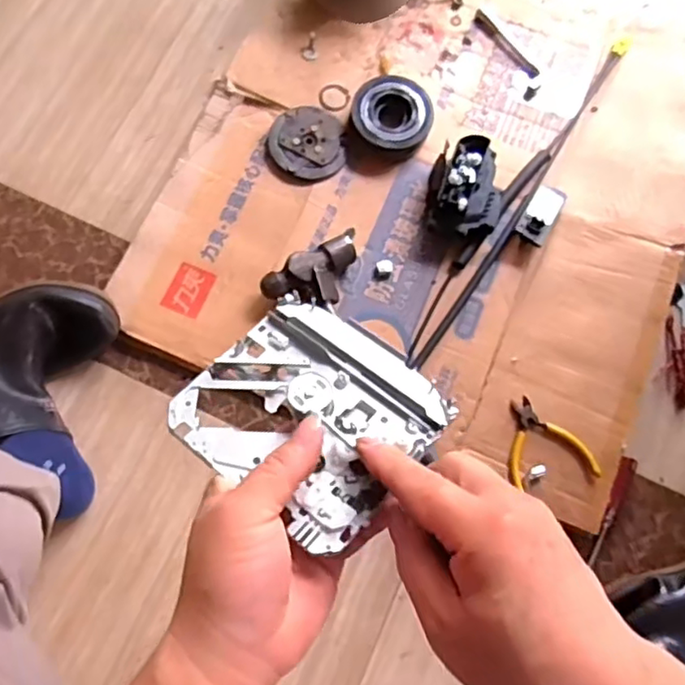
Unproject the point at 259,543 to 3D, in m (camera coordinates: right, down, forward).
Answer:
(-0.037, 0.088, 0.278)

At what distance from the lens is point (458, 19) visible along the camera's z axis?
90.5 centimetres

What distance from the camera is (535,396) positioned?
0.758m

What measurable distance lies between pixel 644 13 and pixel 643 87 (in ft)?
0.392

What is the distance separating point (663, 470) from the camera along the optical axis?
0.776 m

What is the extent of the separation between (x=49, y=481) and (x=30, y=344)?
0.203 meters

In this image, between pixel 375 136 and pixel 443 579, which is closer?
pixel 443 579

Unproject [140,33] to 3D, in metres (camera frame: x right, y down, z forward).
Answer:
(-0.283, -0.432, 0.880)

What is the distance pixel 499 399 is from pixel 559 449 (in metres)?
0.086

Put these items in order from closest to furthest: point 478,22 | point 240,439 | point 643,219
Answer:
1. point 240,439
2. point 643,219
3. point 478,22

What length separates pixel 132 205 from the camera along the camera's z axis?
80.3cm

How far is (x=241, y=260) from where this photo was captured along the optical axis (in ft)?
2.552

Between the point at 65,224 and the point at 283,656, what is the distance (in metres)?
0.668

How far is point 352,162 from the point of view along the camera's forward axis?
82.3cm

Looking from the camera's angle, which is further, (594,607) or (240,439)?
(240,439)

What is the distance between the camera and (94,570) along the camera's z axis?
68.3cm

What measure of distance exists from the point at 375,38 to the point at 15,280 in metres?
0.580

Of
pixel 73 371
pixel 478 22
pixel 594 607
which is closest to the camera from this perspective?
pixel 594 607

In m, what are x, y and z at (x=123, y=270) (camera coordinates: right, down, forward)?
(-0.267, -0.088, 0.761)

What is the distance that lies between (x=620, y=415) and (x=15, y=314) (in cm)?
68.9

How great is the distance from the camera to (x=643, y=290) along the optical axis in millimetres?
778

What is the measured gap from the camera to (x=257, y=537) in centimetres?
27.7

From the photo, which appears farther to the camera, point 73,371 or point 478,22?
point 478,22
